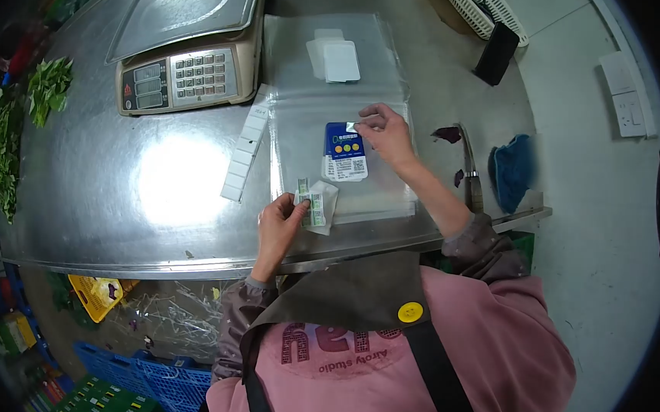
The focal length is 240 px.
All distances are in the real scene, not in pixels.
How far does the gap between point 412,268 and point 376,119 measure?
238 millimetres

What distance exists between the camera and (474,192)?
1.404 feet

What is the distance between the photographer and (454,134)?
1.403ft

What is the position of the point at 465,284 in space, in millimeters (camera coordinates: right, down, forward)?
(152, 86, 219)

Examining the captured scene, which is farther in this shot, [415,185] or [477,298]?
[415,185]

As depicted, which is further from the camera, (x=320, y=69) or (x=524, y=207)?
(x=524, y=207)

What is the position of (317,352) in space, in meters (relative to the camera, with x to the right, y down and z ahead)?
(-0.010, 0.135, 0.186)

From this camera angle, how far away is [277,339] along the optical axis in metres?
0.21

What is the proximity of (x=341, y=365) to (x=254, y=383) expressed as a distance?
3.91 inches

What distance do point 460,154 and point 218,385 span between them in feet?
1.96

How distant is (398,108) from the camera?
40.7 cm

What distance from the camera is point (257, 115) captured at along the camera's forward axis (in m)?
0.40

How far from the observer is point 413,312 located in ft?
0.63

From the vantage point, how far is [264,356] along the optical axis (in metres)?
0.20

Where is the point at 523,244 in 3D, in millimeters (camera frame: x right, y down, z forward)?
(605, 119, 542)

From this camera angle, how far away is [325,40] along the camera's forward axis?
397 millimetres

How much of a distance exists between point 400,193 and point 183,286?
1.34 m

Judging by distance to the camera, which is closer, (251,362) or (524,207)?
(251,362)

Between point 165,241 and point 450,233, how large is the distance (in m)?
0.53

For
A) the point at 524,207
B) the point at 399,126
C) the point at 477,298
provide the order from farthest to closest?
the point at 524,207 → the point at 399,126 → the point at 477,298

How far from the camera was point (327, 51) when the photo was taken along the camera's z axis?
39.8cm

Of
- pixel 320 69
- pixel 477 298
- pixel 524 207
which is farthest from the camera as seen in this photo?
pixel 524 207

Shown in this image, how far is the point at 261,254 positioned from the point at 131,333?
1891 millimetres
